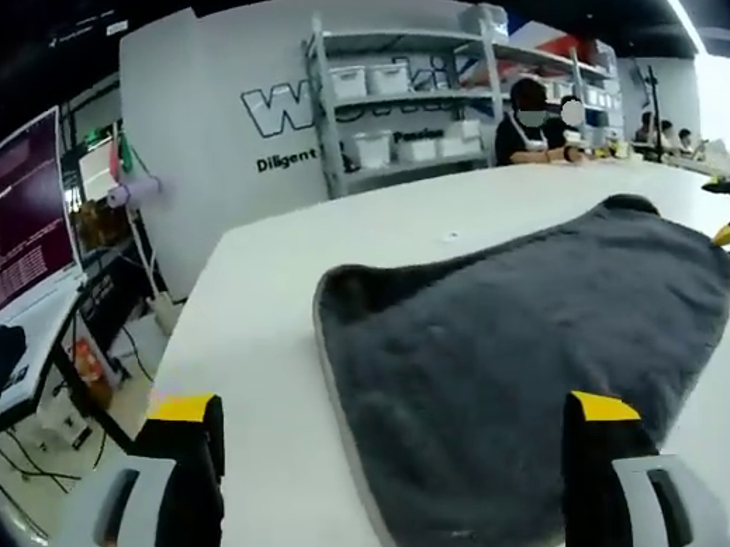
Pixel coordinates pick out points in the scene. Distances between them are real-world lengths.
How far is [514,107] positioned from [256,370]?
5.787 ft

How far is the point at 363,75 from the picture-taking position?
5.899 ft

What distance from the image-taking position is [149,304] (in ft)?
6.17

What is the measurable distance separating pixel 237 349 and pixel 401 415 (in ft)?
0.70

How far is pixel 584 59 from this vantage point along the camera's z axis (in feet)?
9.52

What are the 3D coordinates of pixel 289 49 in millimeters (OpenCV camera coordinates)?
(-726, -1970, 2045)

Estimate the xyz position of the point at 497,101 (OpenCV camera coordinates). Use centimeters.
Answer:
(113.1, -151.4, 211.8)

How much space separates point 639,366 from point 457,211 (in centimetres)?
52.0

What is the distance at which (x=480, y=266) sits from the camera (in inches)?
14.10

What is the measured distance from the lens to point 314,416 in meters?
0.21

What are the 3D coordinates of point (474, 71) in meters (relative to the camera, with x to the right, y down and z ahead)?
(1.133, -2.188, 2.511)

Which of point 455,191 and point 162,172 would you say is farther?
point 162,172

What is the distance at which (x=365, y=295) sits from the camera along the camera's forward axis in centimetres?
31.2

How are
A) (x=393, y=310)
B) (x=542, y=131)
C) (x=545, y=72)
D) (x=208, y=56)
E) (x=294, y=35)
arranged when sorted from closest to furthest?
(x=393, y=310) → (x=542, y=131) → (x=208, y=56) → (x=294, y=35) → (x=545, y=72)

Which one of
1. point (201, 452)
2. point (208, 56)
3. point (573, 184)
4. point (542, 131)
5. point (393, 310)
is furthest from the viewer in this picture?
point (208, 56)

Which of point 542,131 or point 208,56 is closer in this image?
point 542,131

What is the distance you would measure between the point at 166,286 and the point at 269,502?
270.4 cm

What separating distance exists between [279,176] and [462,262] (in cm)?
239.9

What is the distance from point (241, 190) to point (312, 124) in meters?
0.85

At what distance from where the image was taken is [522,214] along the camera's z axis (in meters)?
0.54

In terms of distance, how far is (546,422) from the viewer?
15.0cm

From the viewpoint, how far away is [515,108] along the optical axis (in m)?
1.34

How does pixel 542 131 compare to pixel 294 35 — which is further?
pixel 294 35
